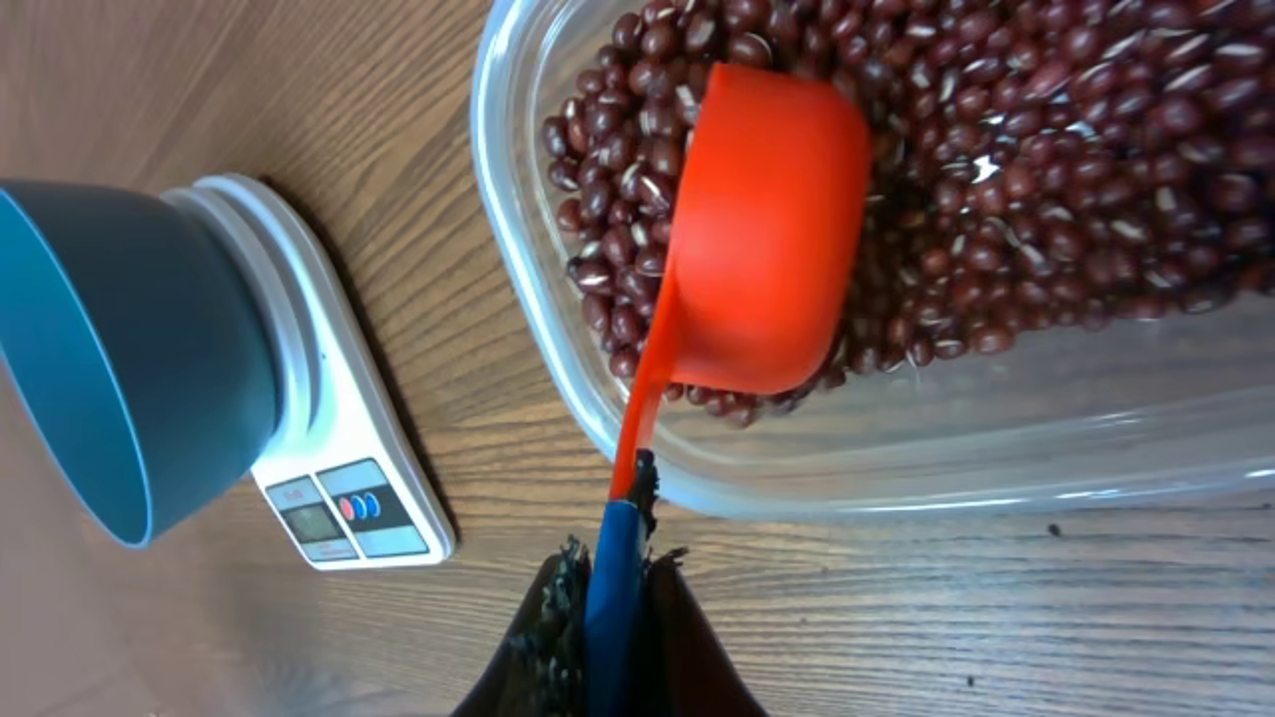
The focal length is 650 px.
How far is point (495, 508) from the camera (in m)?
0.299
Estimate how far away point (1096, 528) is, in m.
0.157
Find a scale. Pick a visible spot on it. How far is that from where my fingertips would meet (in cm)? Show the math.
Where the fingertips would meet: at (630, 593), depth ≈ 9.5 cm
Scale: at (339, 475), depth ≈ 33.0 cm
Ahead = object depth − fingertip depth = 33.0 − 9.5 = 23.5 cm
Right of the fingertips ≈ -14.9 cm
Down from the fingertips ≈ 2.6 cm
Distance = √(ahead² + right² + down²) = √(23.5² + (-14.9)² + 2.6²) = 27.9 cm
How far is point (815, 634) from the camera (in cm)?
21.5
